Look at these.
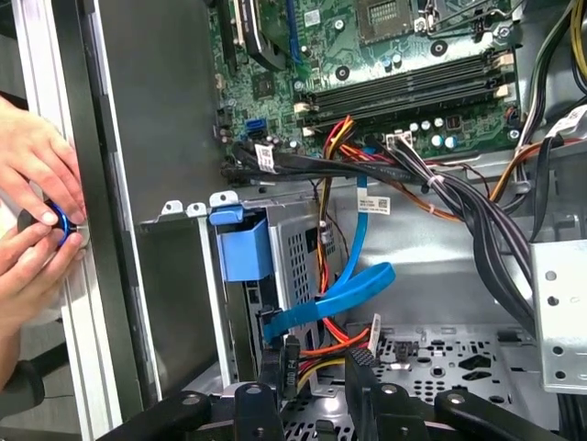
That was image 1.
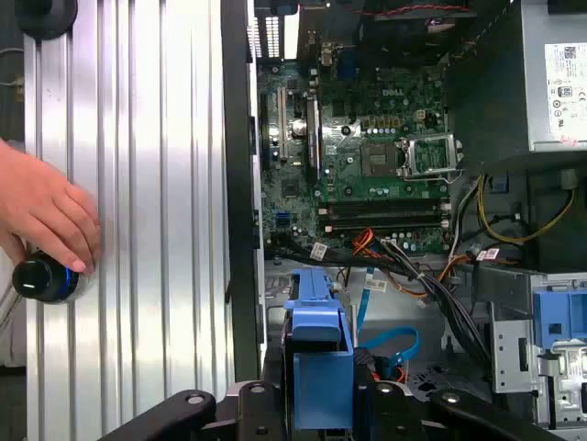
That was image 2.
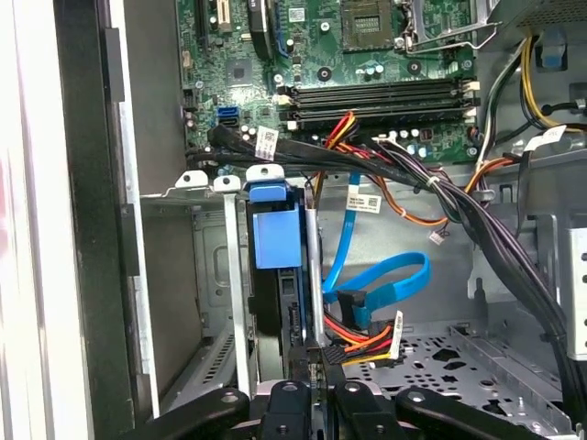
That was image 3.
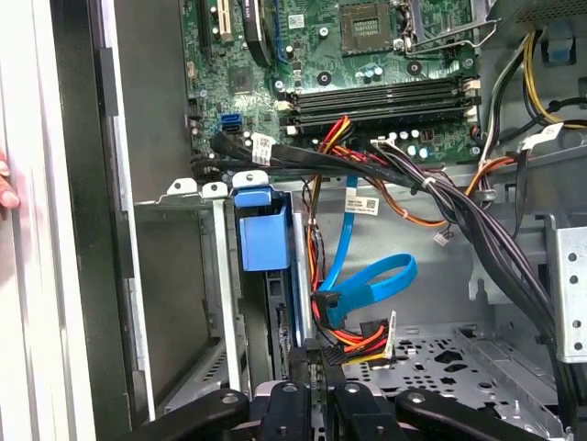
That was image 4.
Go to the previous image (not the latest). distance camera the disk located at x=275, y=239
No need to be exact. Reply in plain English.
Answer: 17 cm, roughly.
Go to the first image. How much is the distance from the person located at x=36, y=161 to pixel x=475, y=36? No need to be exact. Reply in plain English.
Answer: I'd say 44 cm.
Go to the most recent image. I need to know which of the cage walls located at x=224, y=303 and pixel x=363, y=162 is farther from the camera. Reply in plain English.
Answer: Farther: pixel x=363, y=162
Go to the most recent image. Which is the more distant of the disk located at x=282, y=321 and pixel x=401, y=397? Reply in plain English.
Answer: The disk located at x=282, y=321 is further.
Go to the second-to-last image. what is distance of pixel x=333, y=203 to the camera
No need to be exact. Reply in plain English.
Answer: Approximately 32 cm.
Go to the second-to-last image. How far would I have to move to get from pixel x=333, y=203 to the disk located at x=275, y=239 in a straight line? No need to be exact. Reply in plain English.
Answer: Around 16 cm.
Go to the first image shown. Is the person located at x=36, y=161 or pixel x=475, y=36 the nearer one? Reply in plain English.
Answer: That would be pixel x=475, y=36.
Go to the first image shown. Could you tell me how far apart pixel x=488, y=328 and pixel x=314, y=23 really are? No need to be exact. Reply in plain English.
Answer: Approximately 29 cm.
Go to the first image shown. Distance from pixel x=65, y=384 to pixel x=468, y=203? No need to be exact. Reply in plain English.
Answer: Approximately 191 cm.
